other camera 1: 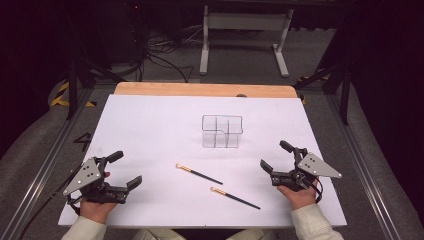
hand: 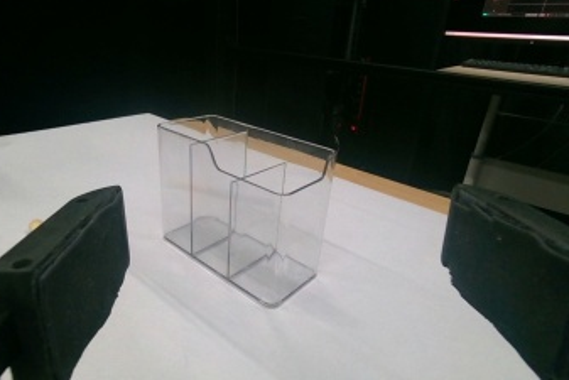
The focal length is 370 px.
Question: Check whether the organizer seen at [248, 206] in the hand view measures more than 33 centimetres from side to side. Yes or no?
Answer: no

